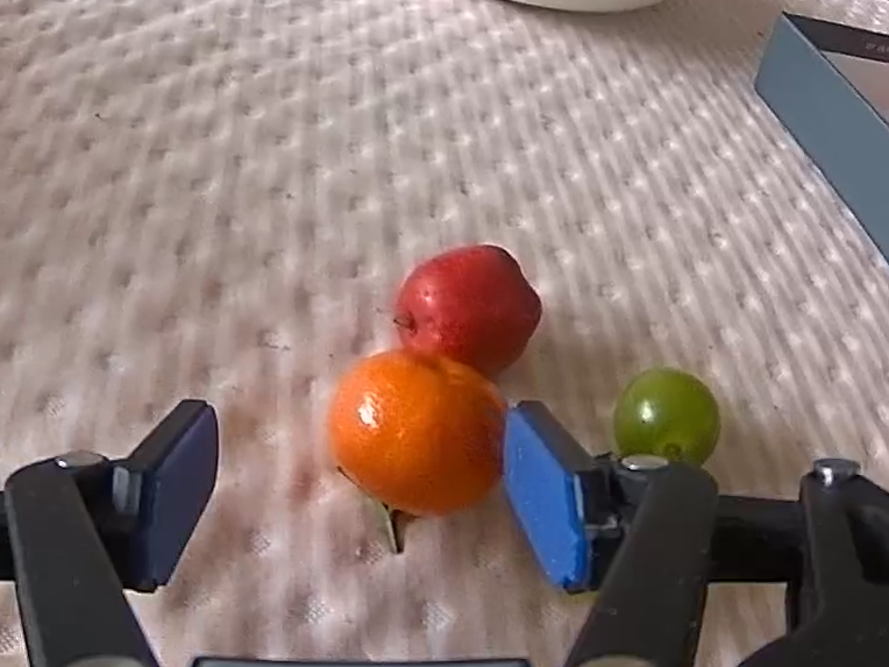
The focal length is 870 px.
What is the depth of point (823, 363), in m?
0.244
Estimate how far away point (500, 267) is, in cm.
21.3
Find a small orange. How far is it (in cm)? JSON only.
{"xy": [413, 425], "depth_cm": 16.8}
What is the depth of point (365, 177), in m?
0.282
